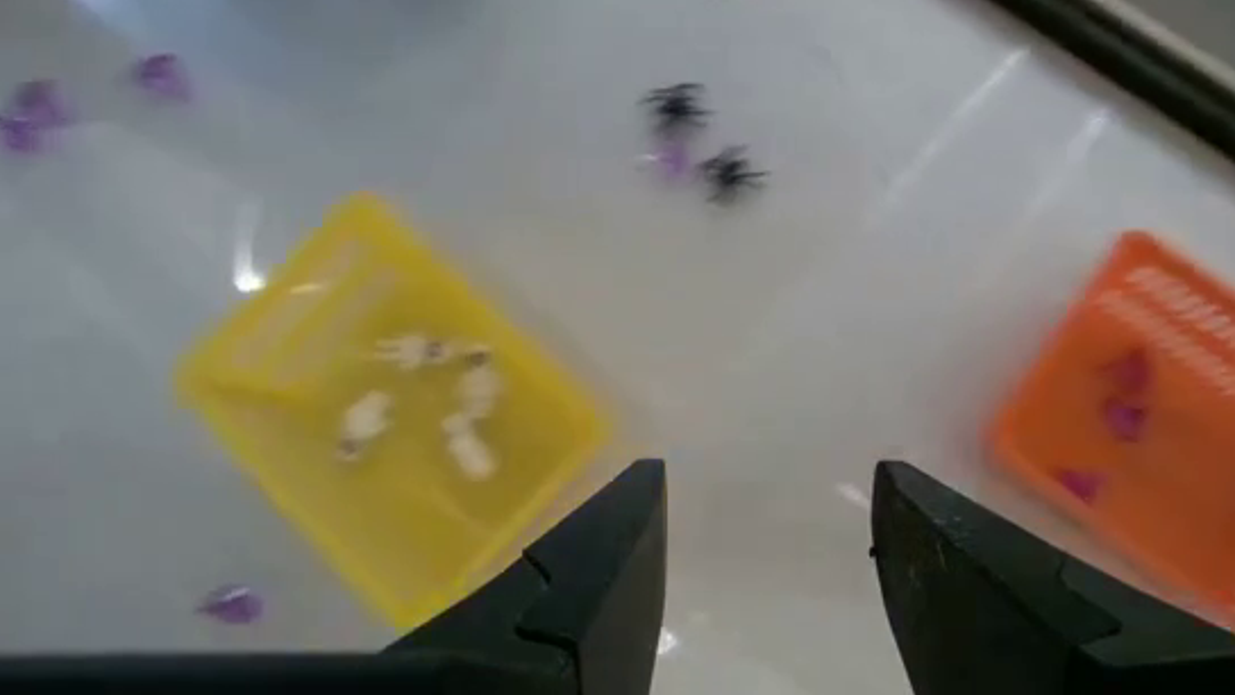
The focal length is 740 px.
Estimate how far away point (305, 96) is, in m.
0.384
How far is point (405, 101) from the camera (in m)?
0.382
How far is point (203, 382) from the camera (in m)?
0.303
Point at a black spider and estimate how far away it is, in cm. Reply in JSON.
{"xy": [729, 176], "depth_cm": 36.7}
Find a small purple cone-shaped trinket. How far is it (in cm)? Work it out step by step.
Location: (230, 605)
Edge pixels: (200, 605), (262, 605)
Size in the image = 262 - 200 = 62 px
True size ≈ 2.9 cm
Depth = focal length * true size / size in the image = 740 * 2.9 / 62 = 34.6 cm
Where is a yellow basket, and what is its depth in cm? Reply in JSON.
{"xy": [412, 528], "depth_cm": 33.2}
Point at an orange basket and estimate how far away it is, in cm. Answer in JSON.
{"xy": [1199, 434], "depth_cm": 33.4}
